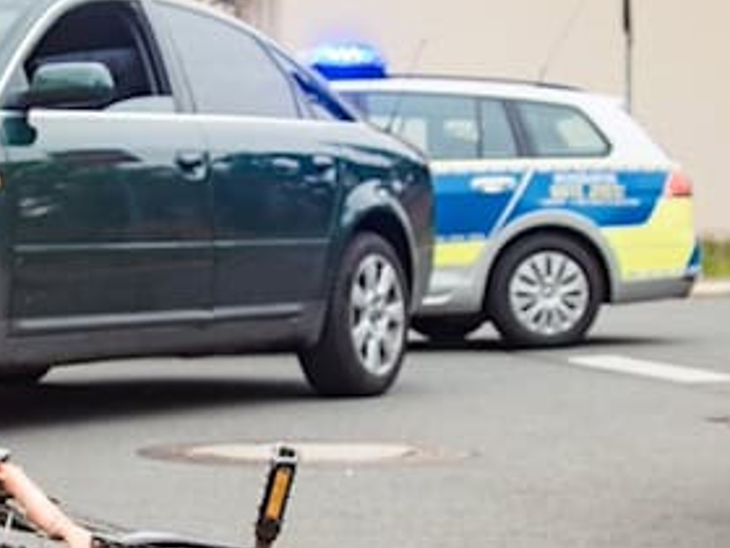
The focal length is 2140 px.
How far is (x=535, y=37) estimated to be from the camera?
105 ft

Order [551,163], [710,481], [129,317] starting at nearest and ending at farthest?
[710,481]
[129,317]
[551,163]

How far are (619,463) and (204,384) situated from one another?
360cm

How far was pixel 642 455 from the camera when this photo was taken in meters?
7.49

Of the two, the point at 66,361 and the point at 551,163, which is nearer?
the point at 66,361

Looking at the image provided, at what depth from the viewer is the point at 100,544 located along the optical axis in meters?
3.34

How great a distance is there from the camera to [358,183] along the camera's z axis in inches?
376

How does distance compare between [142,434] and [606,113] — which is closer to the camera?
[142,434]

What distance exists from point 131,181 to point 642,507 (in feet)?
8.82

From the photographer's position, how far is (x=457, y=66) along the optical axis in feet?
106

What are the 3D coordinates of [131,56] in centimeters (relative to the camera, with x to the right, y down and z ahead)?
(-93, -87, 850)

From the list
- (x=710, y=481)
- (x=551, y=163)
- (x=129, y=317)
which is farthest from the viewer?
(x=551, y=163)

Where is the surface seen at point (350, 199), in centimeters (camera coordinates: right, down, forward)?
(-7, -33, 947)

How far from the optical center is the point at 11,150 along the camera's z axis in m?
7.36

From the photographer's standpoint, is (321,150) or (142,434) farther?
(321,150)

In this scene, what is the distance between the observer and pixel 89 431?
26.1 ft

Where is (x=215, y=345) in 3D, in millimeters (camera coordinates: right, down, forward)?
(-604, 289, 8604)

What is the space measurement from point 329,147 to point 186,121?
1.05 m

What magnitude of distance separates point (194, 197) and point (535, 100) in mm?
6306

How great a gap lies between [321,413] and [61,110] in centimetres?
193

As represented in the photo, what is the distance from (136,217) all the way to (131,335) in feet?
1.46

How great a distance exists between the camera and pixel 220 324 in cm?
858

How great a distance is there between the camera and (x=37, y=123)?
7.57 metres
